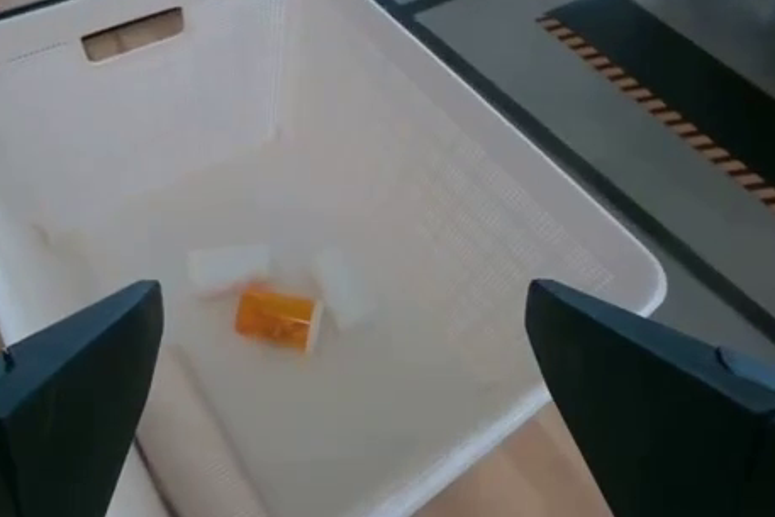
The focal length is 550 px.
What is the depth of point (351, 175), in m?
0.507
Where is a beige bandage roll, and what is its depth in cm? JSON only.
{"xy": [199, 475], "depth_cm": 37.8}
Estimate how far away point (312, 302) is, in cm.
46.0
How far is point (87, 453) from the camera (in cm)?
7.6
